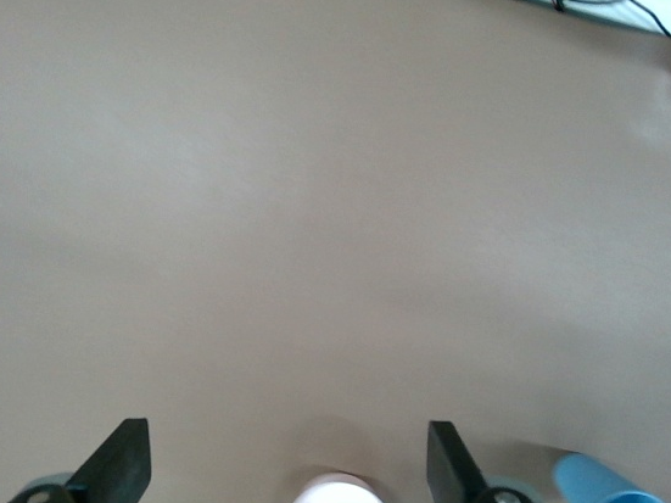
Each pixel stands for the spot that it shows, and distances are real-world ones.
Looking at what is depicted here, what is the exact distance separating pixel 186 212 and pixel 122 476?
469 millimetres

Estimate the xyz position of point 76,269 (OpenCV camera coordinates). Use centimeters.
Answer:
(-32.0, 2.2, 56.8)

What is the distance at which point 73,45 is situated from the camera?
0.551 metres

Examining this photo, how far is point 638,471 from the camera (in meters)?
0.592

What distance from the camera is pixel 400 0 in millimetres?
552

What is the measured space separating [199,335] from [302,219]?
0.192 metres

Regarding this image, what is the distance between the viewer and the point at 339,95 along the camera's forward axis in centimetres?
55.8

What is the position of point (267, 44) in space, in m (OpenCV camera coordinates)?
(-0.080, -0.240, 0.553)

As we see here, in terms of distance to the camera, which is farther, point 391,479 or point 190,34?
point 391,479

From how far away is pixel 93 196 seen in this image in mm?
562

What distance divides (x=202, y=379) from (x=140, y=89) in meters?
0.358

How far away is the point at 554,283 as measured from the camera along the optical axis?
1.887 feet

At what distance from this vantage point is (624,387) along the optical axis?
1.917 feet

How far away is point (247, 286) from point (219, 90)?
0.234 meters

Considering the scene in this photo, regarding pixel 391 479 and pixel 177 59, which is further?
pixel 391 479

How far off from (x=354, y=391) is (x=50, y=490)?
0.501 m

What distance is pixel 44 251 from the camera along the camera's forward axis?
1.857ft

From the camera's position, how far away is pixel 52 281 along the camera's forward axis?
1.865 feet

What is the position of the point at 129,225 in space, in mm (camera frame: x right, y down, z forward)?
(-250, -31, 565)

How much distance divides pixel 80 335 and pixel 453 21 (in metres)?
0.585
